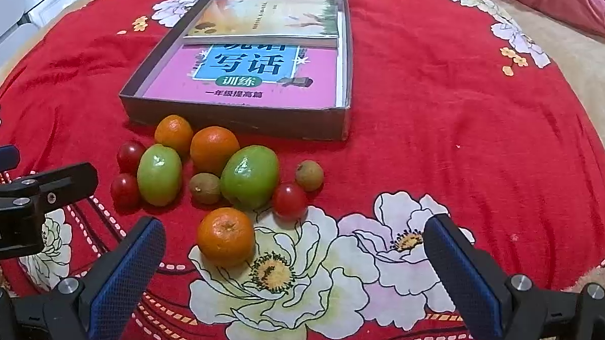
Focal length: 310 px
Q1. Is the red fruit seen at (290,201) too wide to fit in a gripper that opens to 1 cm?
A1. yes

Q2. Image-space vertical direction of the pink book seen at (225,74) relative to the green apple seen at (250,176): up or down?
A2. up

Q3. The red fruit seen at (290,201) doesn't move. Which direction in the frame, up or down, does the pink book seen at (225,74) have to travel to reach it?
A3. down

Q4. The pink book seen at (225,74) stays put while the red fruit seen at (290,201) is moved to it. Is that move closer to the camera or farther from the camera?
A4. farther

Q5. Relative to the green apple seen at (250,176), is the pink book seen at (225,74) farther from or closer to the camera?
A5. farther

